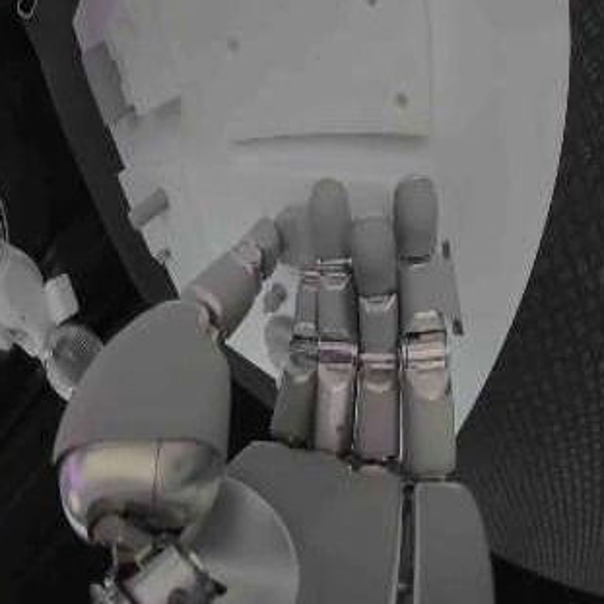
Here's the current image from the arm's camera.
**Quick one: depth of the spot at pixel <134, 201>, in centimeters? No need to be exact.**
25

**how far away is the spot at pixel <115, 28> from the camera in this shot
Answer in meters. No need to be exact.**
0.11

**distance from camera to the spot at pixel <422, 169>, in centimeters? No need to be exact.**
10

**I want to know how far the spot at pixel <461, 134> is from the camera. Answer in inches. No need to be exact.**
3

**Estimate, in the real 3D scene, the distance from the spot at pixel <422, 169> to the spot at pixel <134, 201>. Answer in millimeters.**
285

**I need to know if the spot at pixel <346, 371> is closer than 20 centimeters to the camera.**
yes

